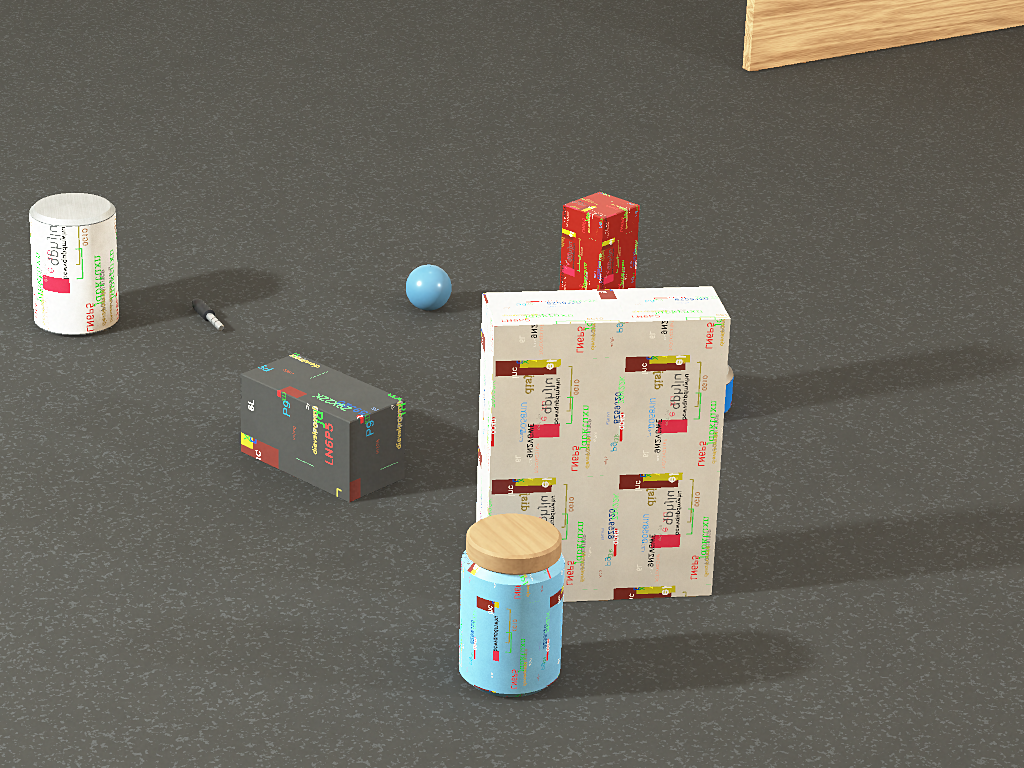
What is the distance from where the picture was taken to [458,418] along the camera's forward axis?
7.358 feet

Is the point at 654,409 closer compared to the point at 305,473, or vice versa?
the point at 654,409

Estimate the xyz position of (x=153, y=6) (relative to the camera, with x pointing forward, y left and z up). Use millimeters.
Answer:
(3289, 435, 458)

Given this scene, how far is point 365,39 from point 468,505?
121.1cm

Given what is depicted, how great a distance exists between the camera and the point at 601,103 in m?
3.00

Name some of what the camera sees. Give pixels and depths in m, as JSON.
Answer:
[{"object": "jar", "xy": [511, 605], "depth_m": 1.803}, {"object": "plug", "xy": [206, 313], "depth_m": 2.408}]

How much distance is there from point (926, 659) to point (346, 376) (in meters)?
0.53

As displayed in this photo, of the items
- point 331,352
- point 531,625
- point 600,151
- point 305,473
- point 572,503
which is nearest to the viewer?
point 531,625

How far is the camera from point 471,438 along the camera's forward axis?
2209 mm

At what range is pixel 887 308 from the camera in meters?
2.49

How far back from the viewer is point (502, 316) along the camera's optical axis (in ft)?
6.16

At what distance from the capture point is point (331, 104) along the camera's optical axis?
297.2cm

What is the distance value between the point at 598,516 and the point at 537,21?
144.6 cm

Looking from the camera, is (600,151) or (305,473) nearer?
(305,473)

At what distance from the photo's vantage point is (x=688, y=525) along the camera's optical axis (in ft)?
6.40

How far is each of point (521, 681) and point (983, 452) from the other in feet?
1.83

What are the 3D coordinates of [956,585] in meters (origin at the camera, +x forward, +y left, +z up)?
(2.004, -0.329, -0.149)

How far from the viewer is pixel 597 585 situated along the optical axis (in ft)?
6.43
